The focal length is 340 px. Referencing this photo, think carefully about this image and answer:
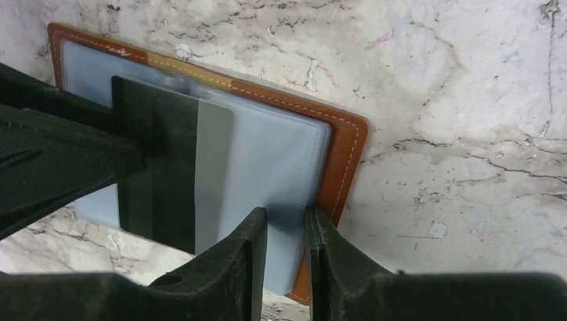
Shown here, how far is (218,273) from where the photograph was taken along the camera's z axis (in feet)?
0.253

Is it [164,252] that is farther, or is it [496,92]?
[164,252]

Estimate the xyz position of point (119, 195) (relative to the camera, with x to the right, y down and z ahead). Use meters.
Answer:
(-0.085, 0.018, 0.180)

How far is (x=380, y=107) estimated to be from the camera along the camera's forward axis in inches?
4.90

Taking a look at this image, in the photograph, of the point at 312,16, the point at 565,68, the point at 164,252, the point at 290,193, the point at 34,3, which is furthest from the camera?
the point at 164,252

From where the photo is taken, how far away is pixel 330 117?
132mm

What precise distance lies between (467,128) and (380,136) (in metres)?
0.031

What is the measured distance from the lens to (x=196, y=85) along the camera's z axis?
0.147m

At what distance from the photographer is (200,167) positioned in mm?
156

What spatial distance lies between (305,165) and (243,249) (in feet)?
0.166

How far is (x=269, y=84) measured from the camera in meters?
0.139

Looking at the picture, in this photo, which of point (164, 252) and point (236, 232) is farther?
point (164, 252)

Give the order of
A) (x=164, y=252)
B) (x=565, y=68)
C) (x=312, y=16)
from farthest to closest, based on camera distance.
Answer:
(x=164, y=252) > (x=312, y=16) > (x=565, y=68)

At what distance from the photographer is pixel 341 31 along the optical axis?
0.120 metres

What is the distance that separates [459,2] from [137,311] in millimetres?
117

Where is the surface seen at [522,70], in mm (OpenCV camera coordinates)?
(75, -28, 102)

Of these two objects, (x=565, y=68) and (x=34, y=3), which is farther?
(x=34, y=3)

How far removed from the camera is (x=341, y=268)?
0.261 ft

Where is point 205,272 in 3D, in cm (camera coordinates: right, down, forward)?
(-1.8, 2.6, 7.8)

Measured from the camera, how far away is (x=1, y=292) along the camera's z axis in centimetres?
3.4

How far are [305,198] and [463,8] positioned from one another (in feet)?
0.288

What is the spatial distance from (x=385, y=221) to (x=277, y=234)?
1.92 inches

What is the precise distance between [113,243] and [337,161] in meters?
0.168
